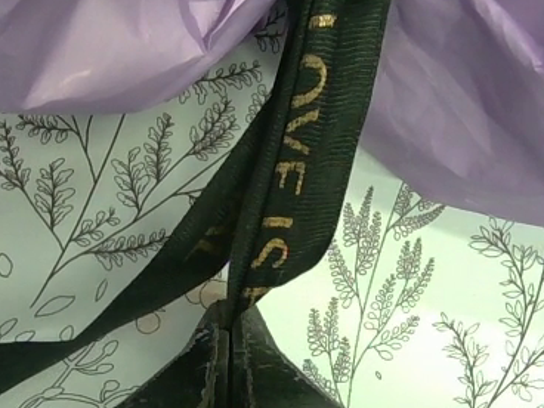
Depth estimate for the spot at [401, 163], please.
0.147 m.

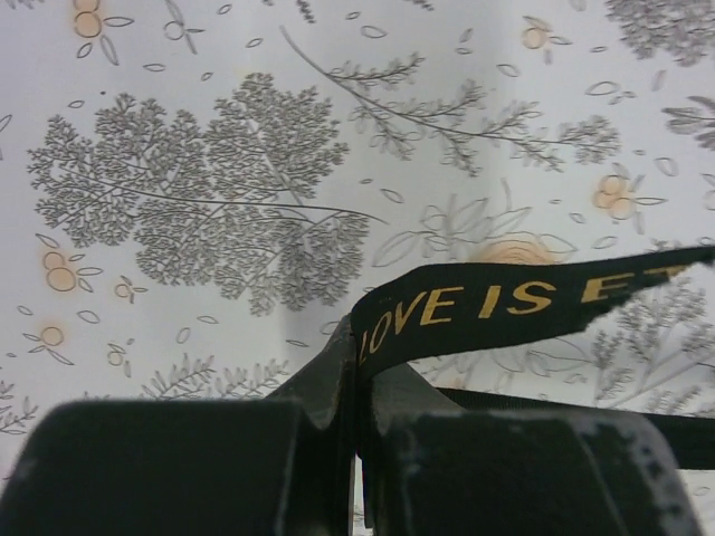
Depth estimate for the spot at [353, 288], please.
0.172 m.

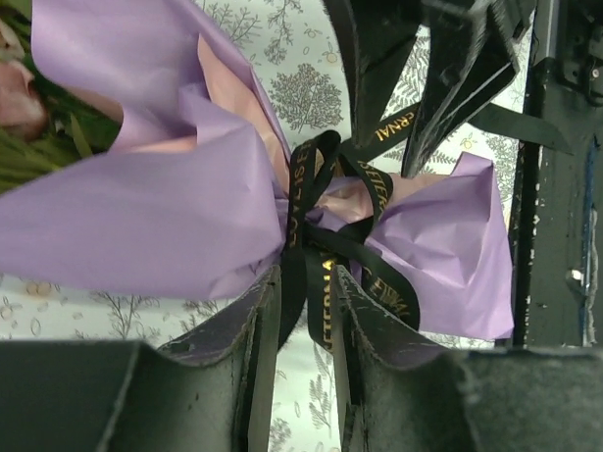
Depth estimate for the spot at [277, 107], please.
0.305 m.

